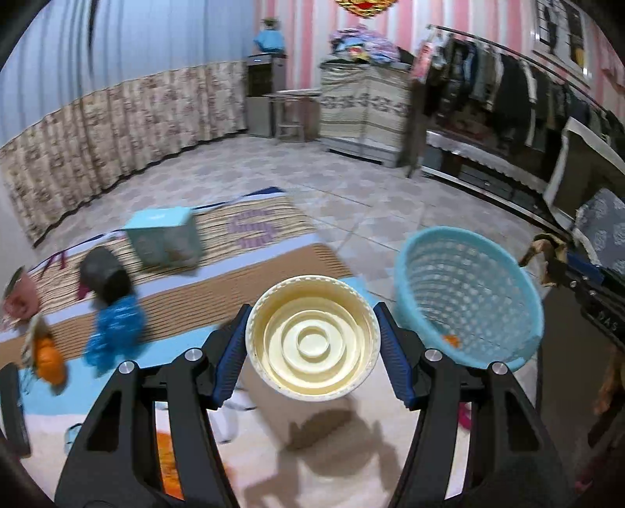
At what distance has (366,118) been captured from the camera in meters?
1.751

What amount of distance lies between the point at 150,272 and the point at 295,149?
2153 millimetres

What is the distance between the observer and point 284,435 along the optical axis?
151 mm

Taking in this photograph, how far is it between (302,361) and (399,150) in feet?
6.757

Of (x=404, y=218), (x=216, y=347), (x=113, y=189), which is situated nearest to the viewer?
(x=216, y=347)

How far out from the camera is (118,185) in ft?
5.528

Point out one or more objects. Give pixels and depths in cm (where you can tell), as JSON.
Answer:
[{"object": "blue crumpled bag", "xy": [113, 332], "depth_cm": 17.1}, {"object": "teal box", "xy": [164, 238], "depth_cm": 27.3}, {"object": "light blue mesh basket", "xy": [467, 299]}, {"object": "black cylinder", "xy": [104, 276]}, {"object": "round cream plastic cup", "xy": [313, 338], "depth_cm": 10.7}, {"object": "pink mug", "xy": [20, 299]}]

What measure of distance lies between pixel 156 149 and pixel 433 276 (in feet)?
8.466

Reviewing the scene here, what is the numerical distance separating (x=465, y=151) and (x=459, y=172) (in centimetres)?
19.5

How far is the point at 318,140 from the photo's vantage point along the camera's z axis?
7.975ft

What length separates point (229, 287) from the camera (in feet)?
0.920

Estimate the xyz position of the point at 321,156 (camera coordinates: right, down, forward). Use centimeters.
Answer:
(8.3, -82.6, 205.4)

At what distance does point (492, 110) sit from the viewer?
3.729 feet

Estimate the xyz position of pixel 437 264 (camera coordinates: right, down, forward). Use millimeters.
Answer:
(221, 29, 387)

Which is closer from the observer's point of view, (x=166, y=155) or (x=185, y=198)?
(x=185, y=198)

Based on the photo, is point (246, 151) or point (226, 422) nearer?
point (226, 422)

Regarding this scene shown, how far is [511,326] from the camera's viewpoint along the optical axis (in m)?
0.276

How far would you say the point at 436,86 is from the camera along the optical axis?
1.461 meters
